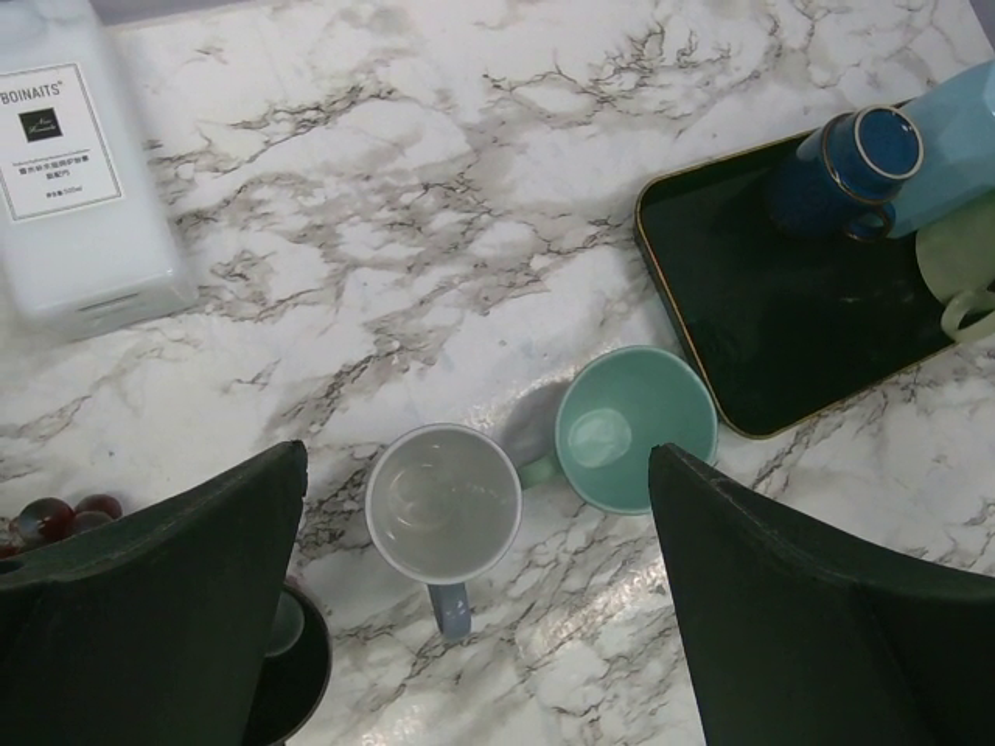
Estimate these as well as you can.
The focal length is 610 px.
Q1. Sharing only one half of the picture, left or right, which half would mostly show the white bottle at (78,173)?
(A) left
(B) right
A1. (A) left

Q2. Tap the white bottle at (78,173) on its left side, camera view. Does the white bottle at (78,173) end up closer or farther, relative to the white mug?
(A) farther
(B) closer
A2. (B) closer

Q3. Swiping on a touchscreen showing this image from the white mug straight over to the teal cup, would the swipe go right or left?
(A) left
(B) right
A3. (B) right

